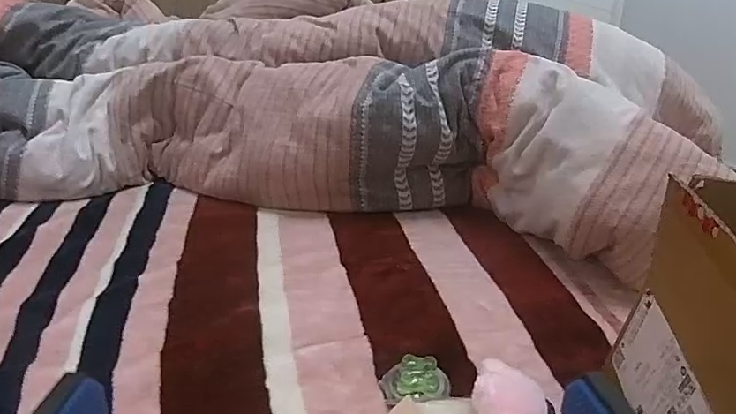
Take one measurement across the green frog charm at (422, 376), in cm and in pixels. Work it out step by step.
Physical size ≈ 4.8 cm
Edges: (380, 382), (446, 374)
Size in pixels = √((446 − 380)² + (382 − 374)²) = 66 px
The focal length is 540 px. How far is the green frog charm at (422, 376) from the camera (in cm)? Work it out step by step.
Depth = focal length × physical size ÷ size in pixels = 540 × 4.8 ÷ 66 = 39.3 cm
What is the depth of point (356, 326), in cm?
42.8
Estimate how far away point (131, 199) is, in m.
0.629
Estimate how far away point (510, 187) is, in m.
0.566
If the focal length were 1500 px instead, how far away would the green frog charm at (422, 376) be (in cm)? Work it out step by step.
Depth = focal length × physical size ÷ size in pixels = 1500 × 4.8 ÷ 66 = 109.1 cm
